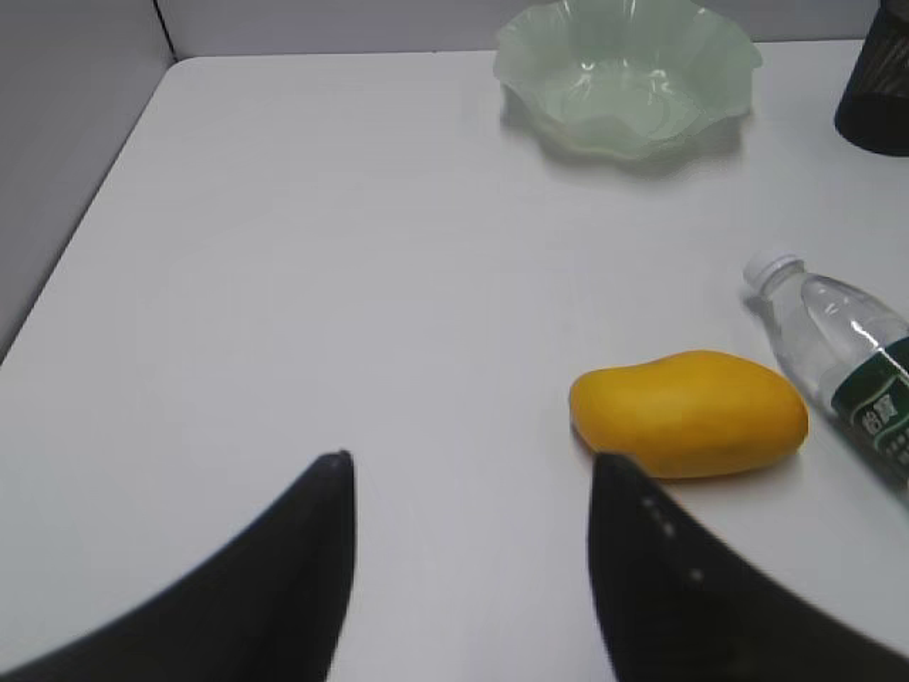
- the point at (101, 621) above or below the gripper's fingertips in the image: below
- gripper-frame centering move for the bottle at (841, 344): right by 19.9 cm, down by 7.1 cm
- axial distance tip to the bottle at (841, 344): 24.3 cm
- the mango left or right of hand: right
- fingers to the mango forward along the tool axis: 20.6 cm
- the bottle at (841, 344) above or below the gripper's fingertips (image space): above
